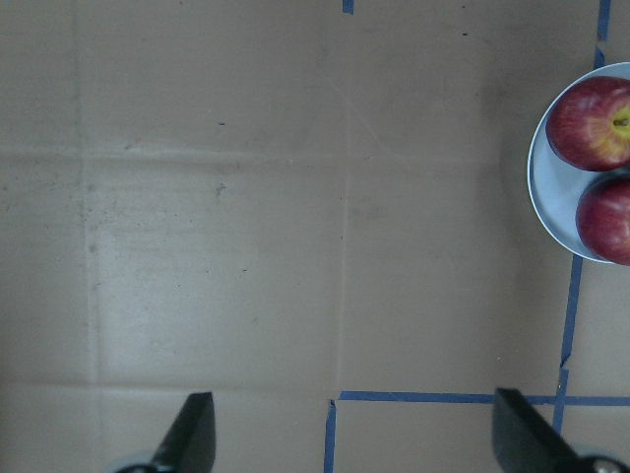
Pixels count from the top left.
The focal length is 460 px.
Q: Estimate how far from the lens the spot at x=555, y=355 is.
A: Depth: 0.462 metres.
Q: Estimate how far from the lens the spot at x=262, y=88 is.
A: Depth: 0.420 metres.
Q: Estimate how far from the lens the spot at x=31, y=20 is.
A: Depth: 0.411 metres.
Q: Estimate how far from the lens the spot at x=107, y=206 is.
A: Depth: 0.435 metres.
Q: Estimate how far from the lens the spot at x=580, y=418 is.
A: Depth: 0.473 metres.
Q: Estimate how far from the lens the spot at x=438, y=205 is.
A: Depth: 0.437 metres.
